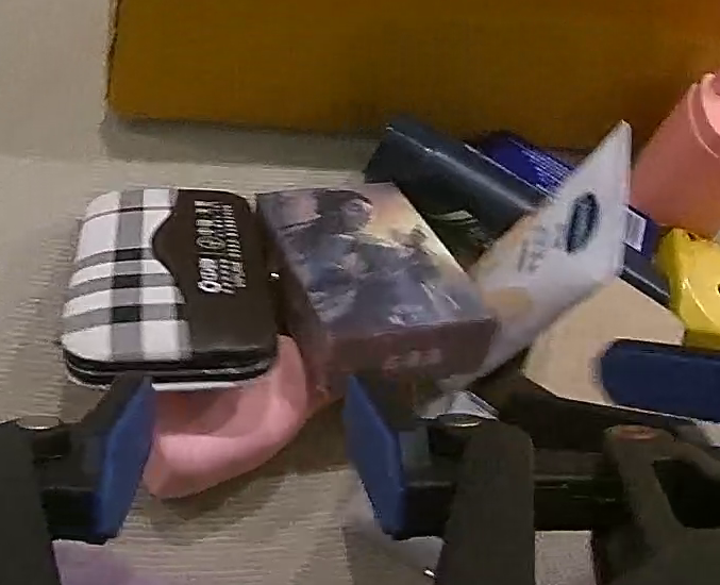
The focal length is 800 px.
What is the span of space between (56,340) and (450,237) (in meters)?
0.14

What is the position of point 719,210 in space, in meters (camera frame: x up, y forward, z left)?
(0.032, 0.324, -0.160)

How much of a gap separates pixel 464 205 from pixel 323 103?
0.220ft

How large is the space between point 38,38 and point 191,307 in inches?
7.13

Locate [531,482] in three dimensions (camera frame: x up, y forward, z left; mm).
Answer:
(-23, 91, -21)

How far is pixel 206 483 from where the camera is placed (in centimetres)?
21.4

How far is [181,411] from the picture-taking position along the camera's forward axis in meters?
0.21

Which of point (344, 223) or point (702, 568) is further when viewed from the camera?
point (344, 223)

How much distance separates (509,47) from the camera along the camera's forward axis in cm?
29.3

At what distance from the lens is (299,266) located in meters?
0.24

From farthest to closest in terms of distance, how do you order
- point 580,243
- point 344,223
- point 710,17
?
point 710,17, point 344,223, point 580,243

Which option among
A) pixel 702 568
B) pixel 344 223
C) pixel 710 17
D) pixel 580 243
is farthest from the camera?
pixel 710 17

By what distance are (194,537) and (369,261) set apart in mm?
99

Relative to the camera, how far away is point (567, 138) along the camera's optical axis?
345mm

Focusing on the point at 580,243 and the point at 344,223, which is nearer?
the point at 580,243

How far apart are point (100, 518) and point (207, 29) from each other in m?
0.21

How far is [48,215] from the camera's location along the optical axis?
26.7 cm

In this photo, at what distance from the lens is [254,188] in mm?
294

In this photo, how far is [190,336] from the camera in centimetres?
19.8

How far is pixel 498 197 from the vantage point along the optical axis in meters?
0.29

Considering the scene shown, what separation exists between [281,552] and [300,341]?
0.214 feet

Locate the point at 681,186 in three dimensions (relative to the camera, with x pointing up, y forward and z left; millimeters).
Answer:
(43, 325, -142)

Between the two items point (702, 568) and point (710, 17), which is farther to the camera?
point (710, 17)
